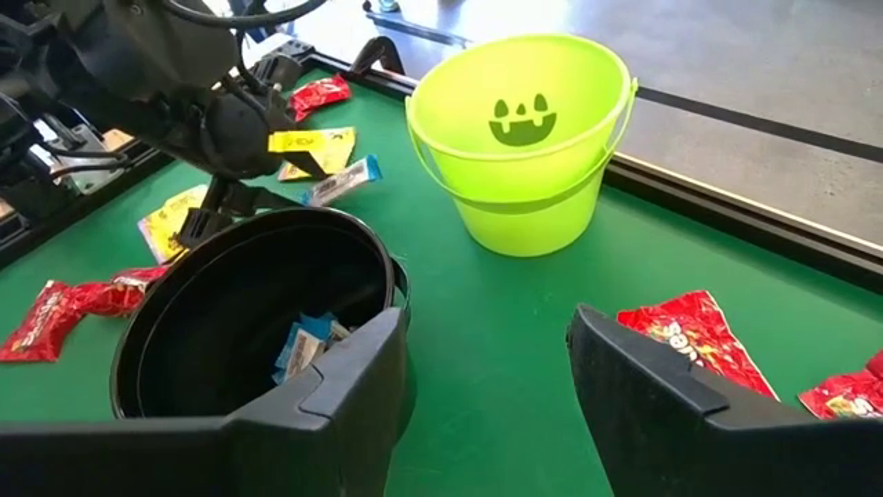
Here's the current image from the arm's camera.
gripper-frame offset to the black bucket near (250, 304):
left 5.7 inches, down 3.3 inches, forward 6.7 inches
